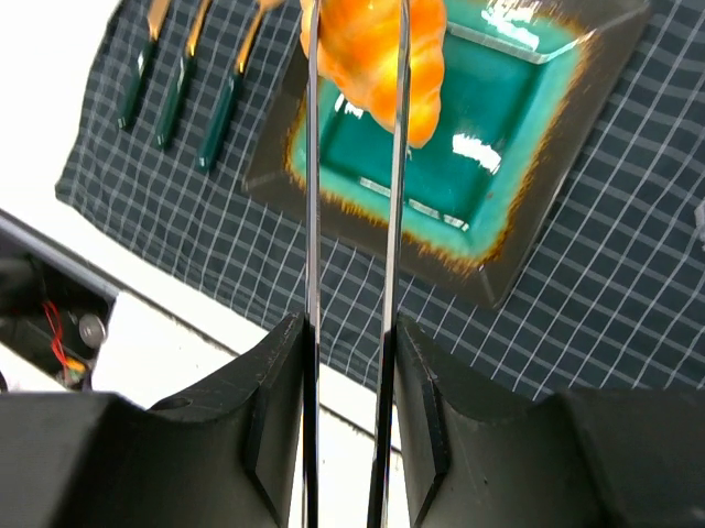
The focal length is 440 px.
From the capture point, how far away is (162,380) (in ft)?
1.301

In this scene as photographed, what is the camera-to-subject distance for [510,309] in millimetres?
301

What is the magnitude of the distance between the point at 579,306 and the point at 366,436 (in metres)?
0.187

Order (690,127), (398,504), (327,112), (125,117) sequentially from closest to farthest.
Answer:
(690,127) → (327,112) → (398,504) → (125,117)

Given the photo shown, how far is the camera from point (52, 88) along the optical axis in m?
0.402

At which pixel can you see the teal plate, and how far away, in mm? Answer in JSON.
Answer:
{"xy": [551, 99], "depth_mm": 273}

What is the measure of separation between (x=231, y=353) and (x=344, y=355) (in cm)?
10.4

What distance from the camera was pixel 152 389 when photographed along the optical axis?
1.315 feet

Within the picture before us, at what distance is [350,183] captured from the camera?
31.8cm

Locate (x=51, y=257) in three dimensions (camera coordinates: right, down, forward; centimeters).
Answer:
(-29.0, -0.4, 41.9)

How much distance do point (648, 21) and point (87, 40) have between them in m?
0.434

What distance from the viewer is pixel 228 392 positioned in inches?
3.15

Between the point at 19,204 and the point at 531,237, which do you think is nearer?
the point at 531,237

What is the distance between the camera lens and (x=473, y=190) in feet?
0.970

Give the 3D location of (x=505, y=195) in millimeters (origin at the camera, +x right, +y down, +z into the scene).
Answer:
(103, -44, 286)

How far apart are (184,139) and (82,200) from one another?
124 millimetres

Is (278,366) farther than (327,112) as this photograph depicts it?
No

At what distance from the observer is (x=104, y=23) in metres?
0.379
